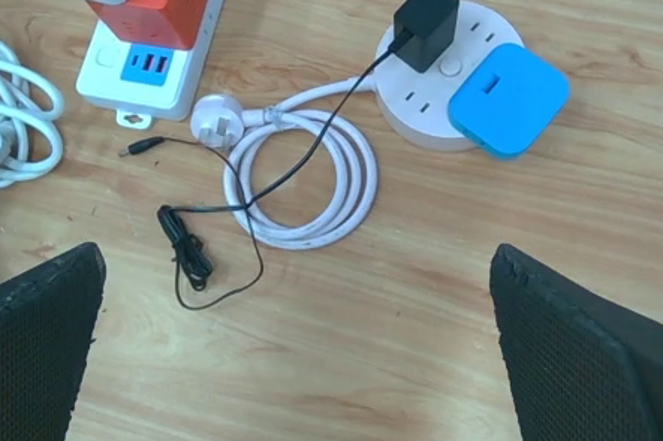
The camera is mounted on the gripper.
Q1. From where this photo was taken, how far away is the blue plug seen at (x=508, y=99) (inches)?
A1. 15.6 inches

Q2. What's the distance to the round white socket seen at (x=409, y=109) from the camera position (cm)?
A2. 42.0 centimetres

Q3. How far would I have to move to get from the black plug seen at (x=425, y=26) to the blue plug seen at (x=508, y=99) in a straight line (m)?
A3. 0.069 metres

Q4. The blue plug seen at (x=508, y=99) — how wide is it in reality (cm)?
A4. 5.6 centimetres

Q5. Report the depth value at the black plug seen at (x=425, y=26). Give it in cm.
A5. 38.2 centimetres

